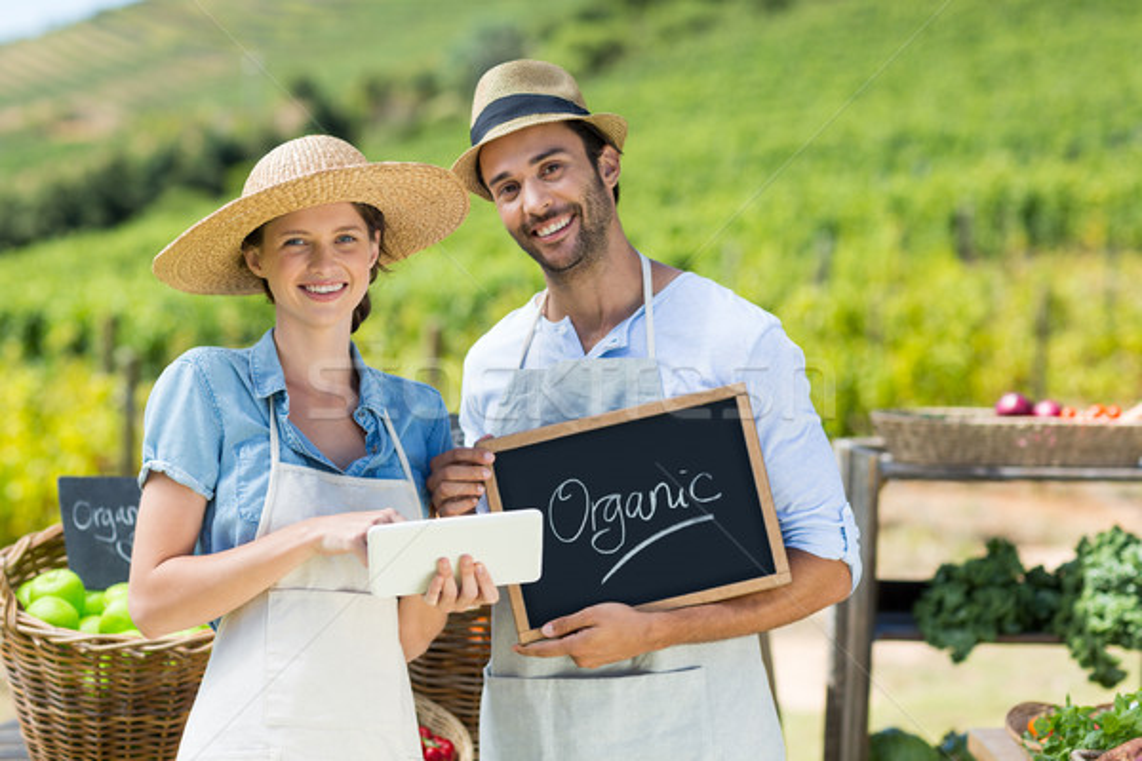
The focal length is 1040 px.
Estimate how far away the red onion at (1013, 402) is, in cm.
328.5
